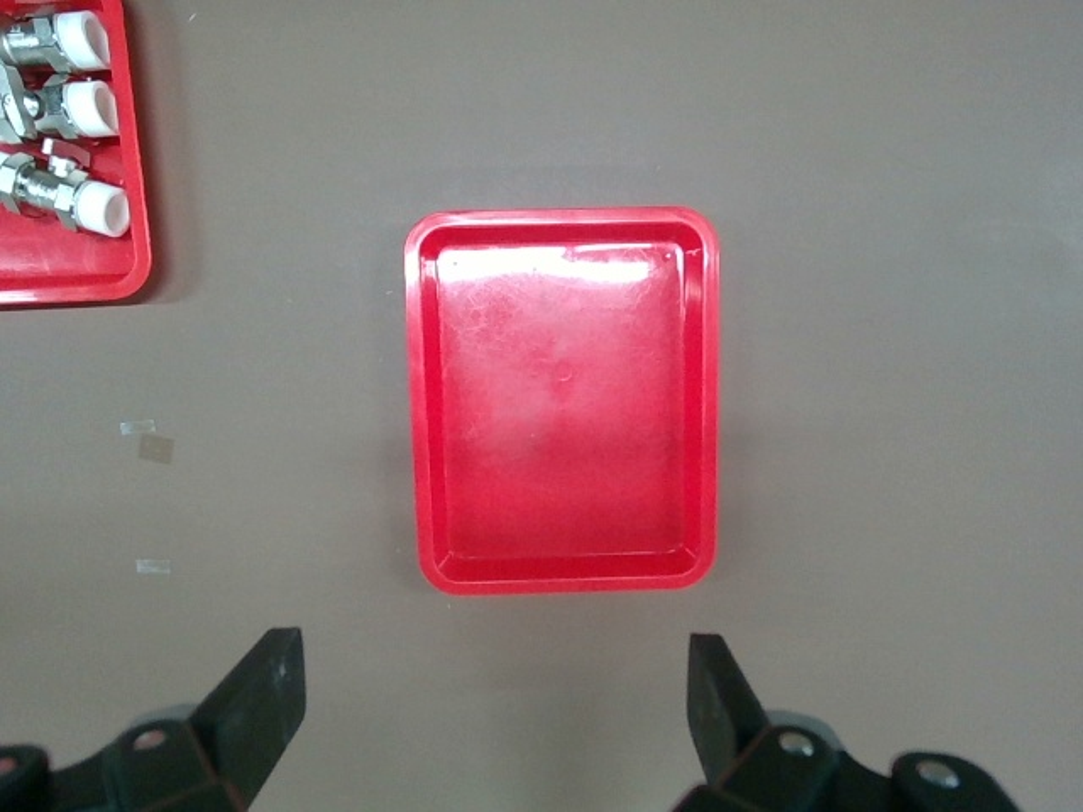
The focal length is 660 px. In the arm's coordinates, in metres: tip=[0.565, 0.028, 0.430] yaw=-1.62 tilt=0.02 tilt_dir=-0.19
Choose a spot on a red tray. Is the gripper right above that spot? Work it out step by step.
Red tray: at (562, 329)
Spot straight below the gripper: (527, 430)
Offset right in the picture ~ 0.033 m
Offset up in the picture ~ 0.091 m
Picture right, in the arm's axes = (cos(yaw), sin(yaw)) = (cos(-1.62), sin(-1.62)) = (-0.049, -0.999)
Picture up, in the arm's axes = (-sin(yaw), cos(yaw)) = (0.999, -0.049)
Move = offset right * picture right + offset up * picture up = 0.033 * (-0.049, -0.999) + 0.091 * (0.999, -0.049) = (0.089, -0.037) m
New position = tip + move = (0.565, 0.028) + (0.089, -0.037) = (0.654, -0.009) m
Distance to move = sqrt(0.089**2 + (-0.037)**2) = 0.096 m
Lined up (within 0.02 m)? 0.096 >= 0.02, so no
